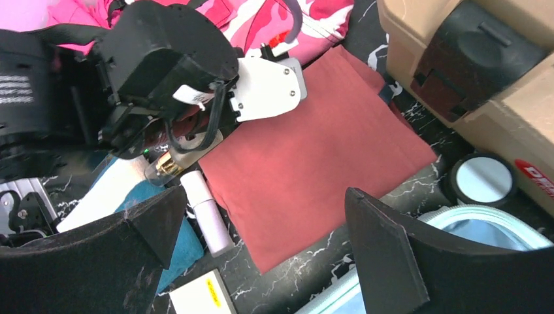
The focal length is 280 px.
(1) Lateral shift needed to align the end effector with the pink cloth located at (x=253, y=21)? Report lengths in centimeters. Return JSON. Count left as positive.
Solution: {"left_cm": 2.1}
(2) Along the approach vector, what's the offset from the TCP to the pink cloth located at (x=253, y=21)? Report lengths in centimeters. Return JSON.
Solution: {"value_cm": 30.3}
